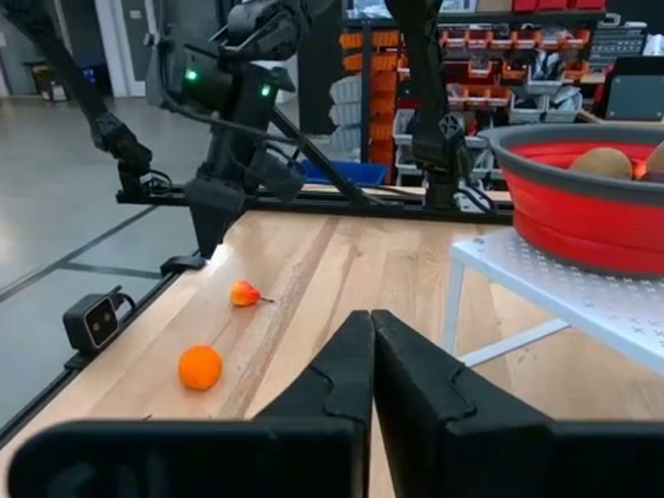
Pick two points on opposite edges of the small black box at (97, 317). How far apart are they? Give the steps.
Physical size: about 5.4 cm
Edge pixels: (80, 299), (114, 336)
Apparent size = sqrt((114 - 80)^2 + (336 - 299)^2) = 50 px
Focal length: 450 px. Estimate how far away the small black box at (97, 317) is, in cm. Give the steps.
Depth = focal length * physical size / apparent size = 450 * 5.4 / 50 = 48.6 cm
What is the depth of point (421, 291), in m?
0.576
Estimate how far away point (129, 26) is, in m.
5.514
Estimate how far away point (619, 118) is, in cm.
199.2
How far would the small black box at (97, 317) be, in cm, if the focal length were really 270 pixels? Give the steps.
Depth = focal length * physical size / apparent size = 270 * 5.4 / 50 = 29.2 cm
